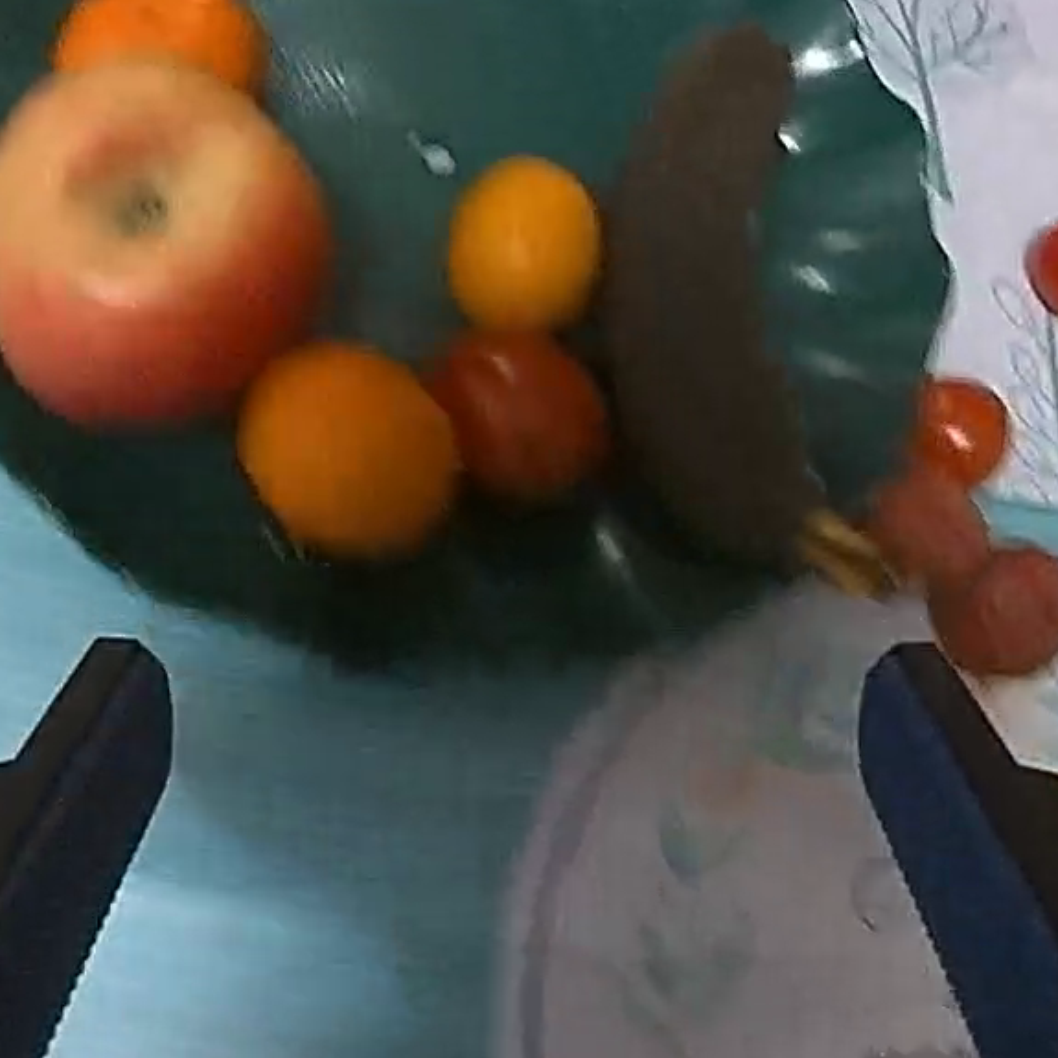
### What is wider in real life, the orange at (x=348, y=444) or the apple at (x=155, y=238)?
apple

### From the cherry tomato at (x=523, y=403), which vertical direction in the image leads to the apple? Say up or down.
up

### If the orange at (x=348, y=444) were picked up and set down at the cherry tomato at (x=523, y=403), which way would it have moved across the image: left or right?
right

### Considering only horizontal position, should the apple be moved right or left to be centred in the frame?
right

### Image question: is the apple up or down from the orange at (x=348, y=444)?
up

